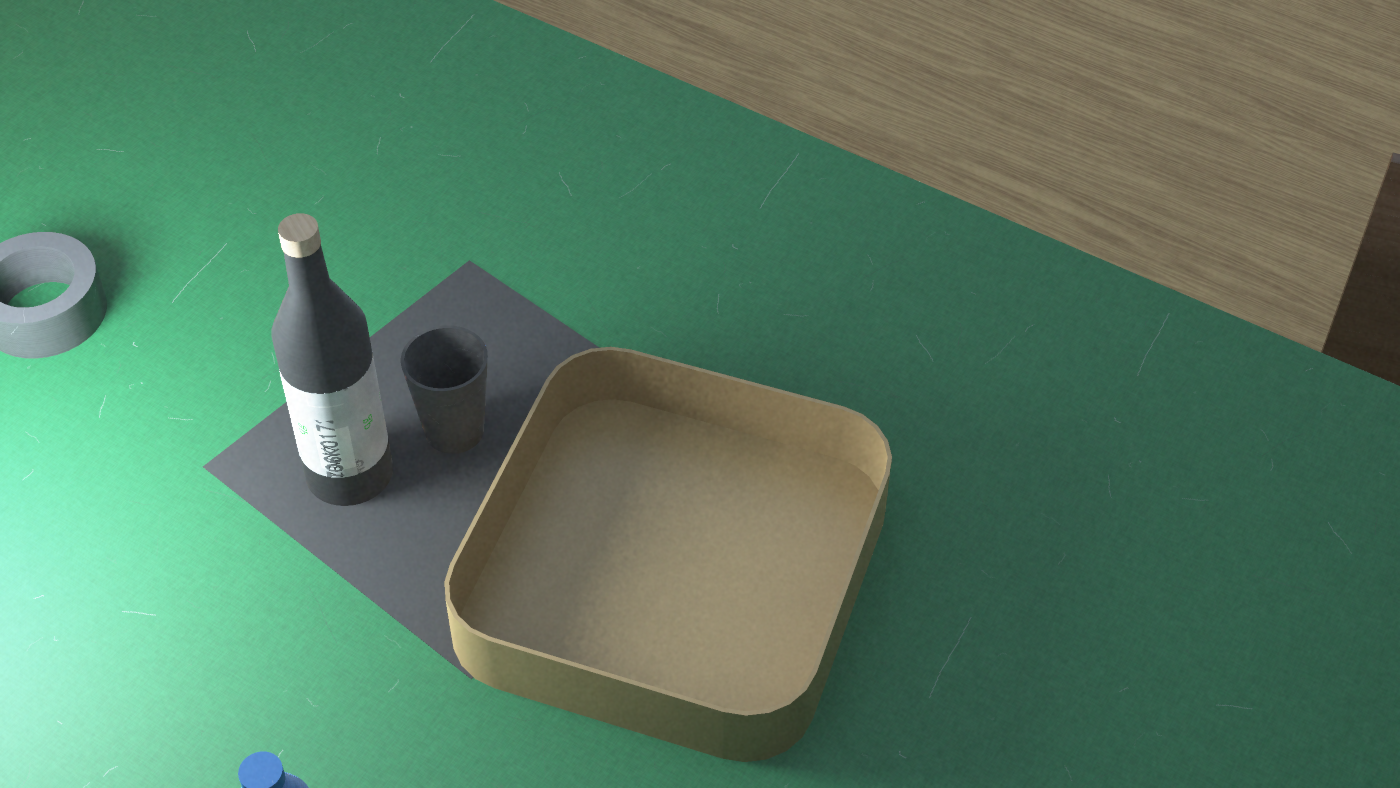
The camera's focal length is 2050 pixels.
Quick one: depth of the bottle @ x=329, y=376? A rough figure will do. 163 cm
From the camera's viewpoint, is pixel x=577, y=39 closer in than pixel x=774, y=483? No
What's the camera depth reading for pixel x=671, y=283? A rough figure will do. 193 cm
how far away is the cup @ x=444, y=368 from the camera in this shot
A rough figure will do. 179 cm
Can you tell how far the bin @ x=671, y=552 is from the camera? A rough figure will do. 172 cm
